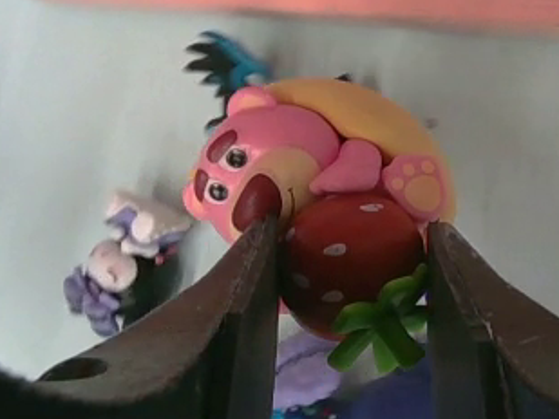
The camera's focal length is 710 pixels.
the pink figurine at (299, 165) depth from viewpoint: 149 mm
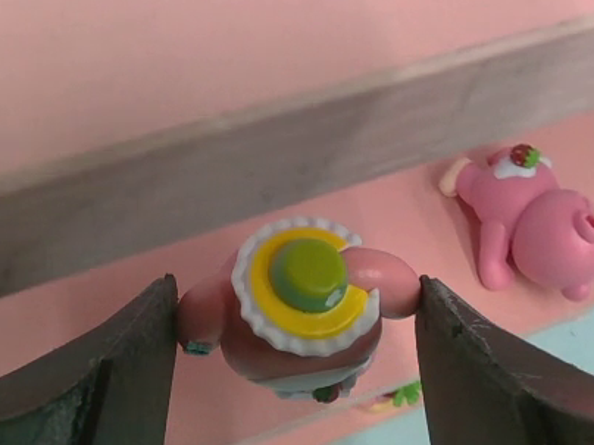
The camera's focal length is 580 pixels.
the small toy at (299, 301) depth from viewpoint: 119 mm
